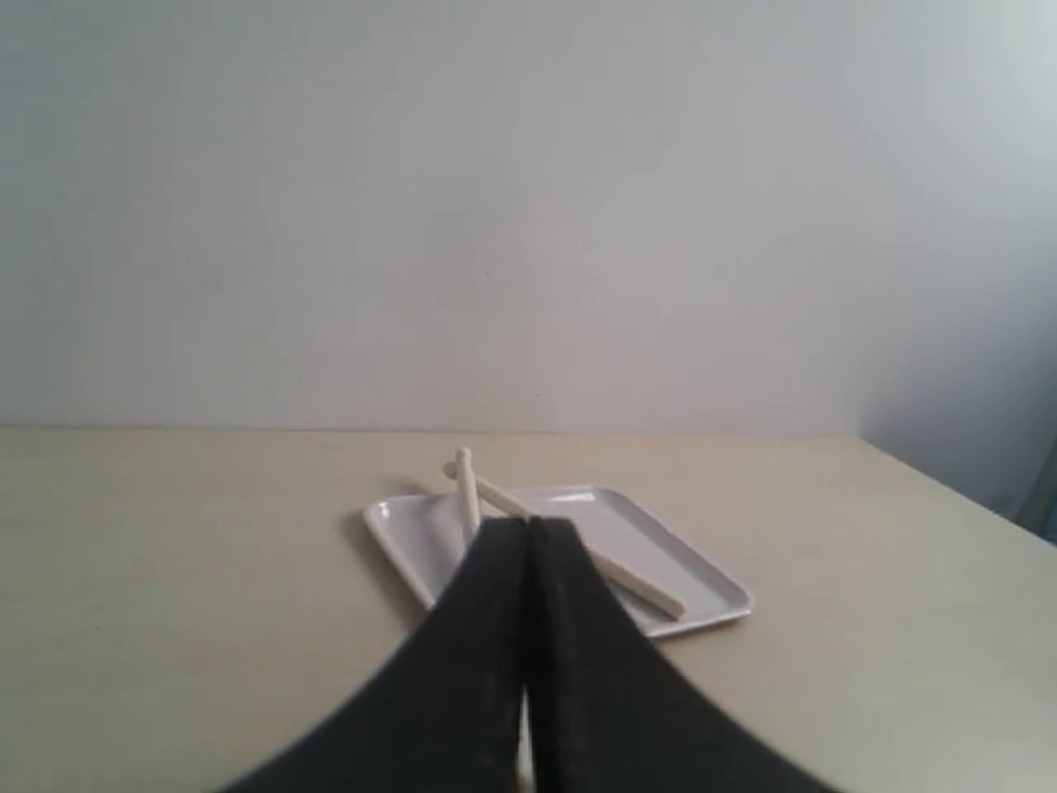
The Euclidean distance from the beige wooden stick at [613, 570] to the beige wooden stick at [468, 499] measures 12.1 cm.
